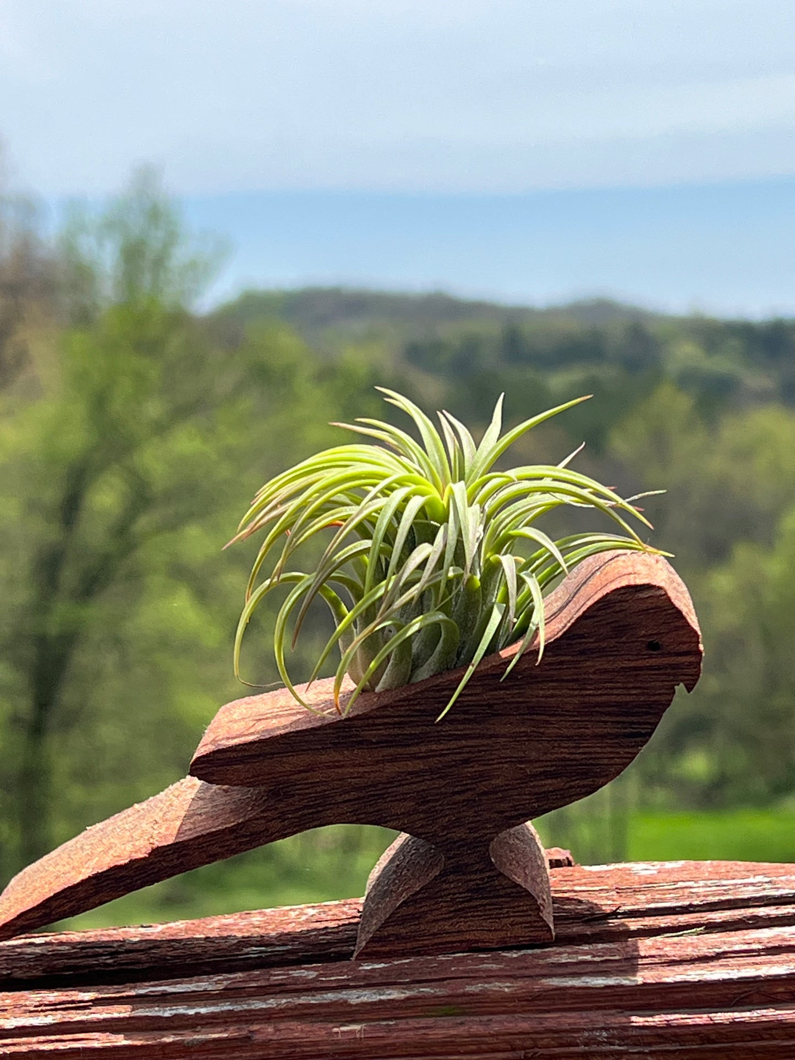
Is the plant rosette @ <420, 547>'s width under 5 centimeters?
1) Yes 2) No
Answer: 2
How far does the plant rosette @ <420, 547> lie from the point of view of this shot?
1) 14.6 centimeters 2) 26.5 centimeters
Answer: 2
